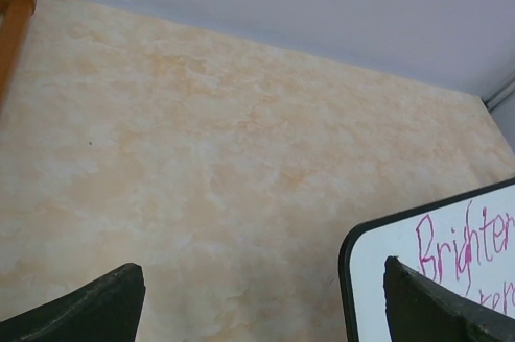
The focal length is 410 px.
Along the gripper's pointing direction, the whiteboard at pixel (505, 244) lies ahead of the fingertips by 4.8 in.
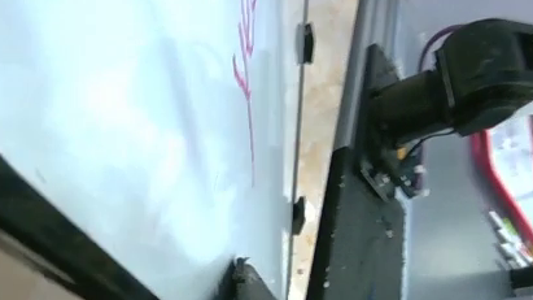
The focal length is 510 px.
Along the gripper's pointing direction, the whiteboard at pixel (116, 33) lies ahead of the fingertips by 0.4 in.
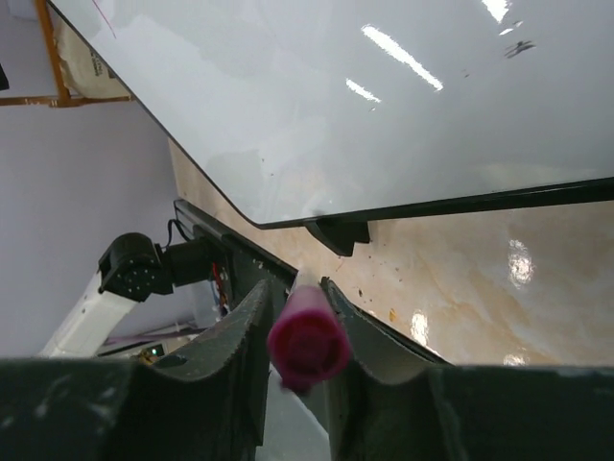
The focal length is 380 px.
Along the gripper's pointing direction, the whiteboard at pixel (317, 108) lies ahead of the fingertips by 1.4 in.
